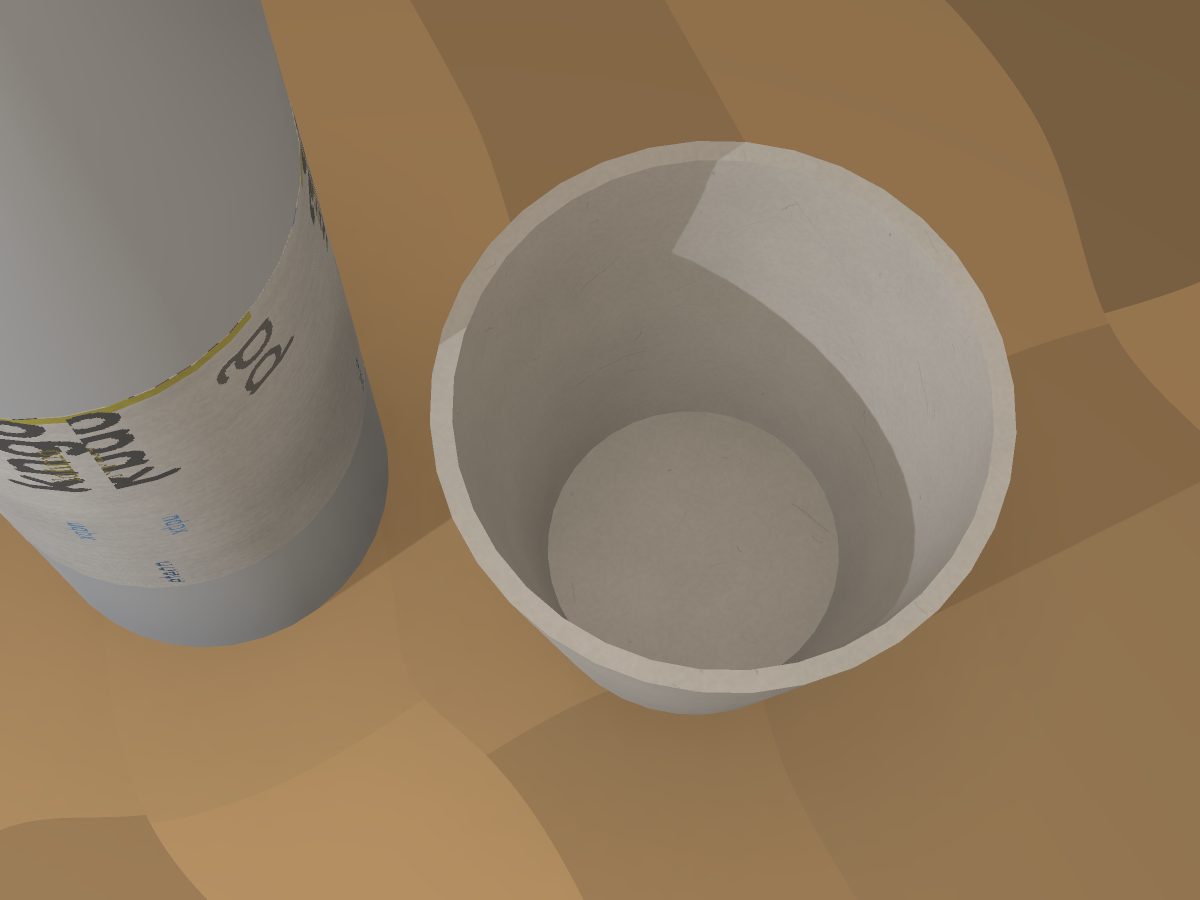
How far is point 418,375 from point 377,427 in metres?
0.026

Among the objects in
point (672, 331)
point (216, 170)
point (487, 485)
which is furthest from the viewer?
point (672, 331)

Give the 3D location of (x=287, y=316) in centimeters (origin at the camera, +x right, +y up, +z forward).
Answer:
(-3.8, 1.6, 24.0)

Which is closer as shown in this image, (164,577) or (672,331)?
(164,577)

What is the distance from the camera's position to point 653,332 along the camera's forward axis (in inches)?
12.44

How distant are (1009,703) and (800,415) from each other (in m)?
0.059

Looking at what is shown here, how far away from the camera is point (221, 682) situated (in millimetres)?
329

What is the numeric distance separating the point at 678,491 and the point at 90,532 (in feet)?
0.355

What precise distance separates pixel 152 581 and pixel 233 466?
0.134 feet

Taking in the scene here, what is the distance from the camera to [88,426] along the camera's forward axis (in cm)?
22.7

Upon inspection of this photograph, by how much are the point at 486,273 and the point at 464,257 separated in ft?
0.277

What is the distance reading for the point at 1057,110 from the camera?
365 mm

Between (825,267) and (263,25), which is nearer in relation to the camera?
(263,25)

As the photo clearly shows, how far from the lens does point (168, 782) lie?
1.063 ft

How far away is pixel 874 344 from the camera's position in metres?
0.298

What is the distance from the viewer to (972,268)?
355 mm

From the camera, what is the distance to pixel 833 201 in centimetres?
27.9

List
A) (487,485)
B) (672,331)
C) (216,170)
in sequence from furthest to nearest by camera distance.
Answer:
(672,331), (487,485), (216,170)

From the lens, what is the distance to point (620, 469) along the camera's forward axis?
0.338 metres

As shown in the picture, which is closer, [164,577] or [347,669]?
[164,577]

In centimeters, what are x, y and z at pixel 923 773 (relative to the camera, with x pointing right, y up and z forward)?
(5.3, -5.3, 32.6)

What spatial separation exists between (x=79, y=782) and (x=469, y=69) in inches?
5.73

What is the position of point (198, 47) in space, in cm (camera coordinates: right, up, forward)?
(-4.0, 4.0, 19.6)
